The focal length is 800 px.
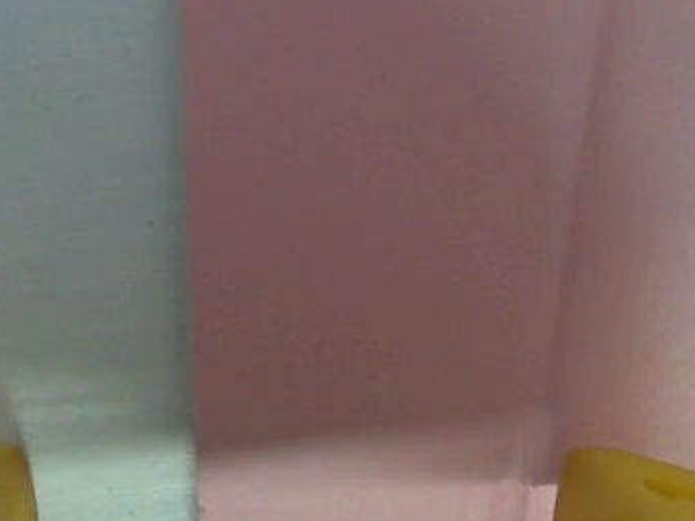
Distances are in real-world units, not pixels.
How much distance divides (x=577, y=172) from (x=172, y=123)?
0.131ft

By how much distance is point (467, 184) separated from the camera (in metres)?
0.078

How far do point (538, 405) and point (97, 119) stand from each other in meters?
0.057

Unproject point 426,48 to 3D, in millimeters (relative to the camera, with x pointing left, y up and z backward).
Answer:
(-7, 19, -71)

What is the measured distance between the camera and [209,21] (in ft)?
0.217

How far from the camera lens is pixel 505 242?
0.268 ft

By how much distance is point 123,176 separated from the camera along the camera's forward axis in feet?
0.253

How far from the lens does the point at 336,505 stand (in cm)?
9.3

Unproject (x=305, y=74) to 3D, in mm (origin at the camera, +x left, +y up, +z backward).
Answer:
(4, 16, -69)

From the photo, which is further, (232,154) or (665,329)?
(665,329)

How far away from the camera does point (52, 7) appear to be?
6.8cm

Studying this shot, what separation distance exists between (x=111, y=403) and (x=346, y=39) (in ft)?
0.156

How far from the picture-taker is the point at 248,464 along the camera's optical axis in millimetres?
88

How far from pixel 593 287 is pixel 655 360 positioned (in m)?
0.015

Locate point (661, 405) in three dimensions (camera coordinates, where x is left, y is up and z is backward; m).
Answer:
(-0.037, -0.017, -0.099)

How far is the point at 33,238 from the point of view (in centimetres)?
7.8

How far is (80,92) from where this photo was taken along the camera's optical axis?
7.2 cm

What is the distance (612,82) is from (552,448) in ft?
0.142
